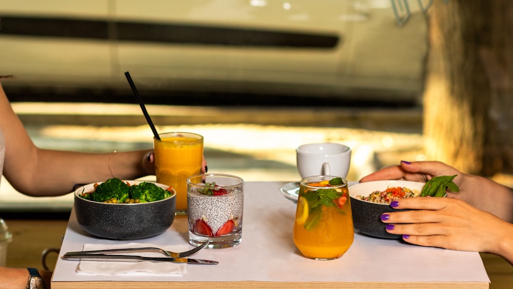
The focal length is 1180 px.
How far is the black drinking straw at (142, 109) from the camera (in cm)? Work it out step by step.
Edge pixels: (125, 71), (158, 140)
Real size ~ 11.8 cm
Size in the image = sqrt((158 - 125)**2 + (140 - 71)**2) = 76 px
Distance from the camera = focal length * real size / size in the image = 1180 * 11.8 / 76 = 183.2 cm
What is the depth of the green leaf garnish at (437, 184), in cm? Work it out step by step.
Edge pixels: (419, 194), (459, 190)
Real size ~ 5.9 cm
Size in the image = sqrt((459 - 419)**2 + (194 - 190)**2) = 40 px
Distance from the camera = focal length * real size / size in the image = 1180 * 5.9 / 40 = 174.1 cm
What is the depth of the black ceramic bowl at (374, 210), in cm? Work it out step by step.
Edge pixels: (348, 187), (422, 187)
Real size ~ 10.5 cm
Size in the image = 422 - 348 = 74 px
Distance from the camera = focal length * real size / size in the image = 1180 * 10.5 / 74 = 167.4 cm
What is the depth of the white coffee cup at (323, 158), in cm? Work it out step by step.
Edge pixels: (296, 160), (350, 160)
Real size ~ 8.5 cm
Size in the image = 350 - 296 = 54 px
Distance from the camera = focal length * real size / size in the image = 1180 * 8.5 / 54 = 185.7 cm
